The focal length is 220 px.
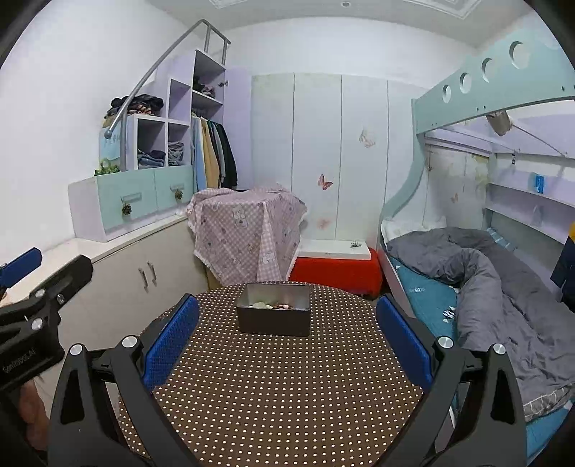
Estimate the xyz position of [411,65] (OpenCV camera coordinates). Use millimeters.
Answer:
(1100, -1489, 1293)

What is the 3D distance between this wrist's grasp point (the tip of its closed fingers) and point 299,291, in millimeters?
357

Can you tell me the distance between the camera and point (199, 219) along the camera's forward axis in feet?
4.024

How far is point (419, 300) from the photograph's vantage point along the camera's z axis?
91.4cm

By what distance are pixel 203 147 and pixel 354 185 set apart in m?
1.191

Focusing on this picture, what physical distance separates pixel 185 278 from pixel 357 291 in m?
1.226

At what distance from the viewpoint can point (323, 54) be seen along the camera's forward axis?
142.4 centimetres

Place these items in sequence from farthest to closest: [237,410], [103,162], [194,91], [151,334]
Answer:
1. [194,91]
2. [103,162]
3. [237,410]
4. [151,334]

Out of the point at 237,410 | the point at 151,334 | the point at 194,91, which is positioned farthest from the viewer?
the point at 194,91

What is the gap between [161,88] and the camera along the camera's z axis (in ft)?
3.110

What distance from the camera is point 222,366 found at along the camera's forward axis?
12.71 inches

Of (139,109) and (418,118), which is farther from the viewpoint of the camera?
(418,118)

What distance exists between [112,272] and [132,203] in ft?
1.188

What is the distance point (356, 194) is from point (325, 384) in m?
1.645

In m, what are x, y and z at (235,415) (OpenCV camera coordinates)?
(-0.072, 0.256, 0.232)

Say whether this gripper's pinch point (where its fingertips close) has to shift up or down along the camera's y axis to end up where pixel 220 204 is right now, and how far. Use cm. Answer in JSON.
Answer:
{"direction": "up", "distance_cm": 20.5}

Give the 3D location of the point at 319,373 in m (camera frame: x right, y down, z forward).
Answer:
(0.054, 0.229, 0.314)

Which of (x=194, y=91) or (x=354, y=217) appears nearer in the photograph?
(x=194, y=91)

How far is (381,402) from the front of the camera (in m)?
0.239

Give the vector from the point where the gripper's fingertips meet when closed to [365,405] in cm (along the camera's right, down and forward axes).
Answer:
(11.5, 21.5, 11.0)

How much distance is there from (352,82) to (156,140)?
5.051 feet

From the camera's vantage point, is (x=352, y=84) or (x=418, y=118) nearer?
(x=418, y=118)

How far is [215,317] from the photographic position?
1.497 ft

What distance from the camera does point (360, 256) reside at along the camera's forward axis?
5.158 ft

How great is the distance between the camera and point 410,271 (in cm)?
119.9

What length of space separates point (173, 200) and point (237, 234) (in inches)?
17.18

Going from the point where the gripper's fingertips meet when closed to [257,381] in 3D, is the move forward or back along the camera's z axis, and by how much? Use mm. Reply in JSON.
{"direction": "forward", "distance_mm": 167}
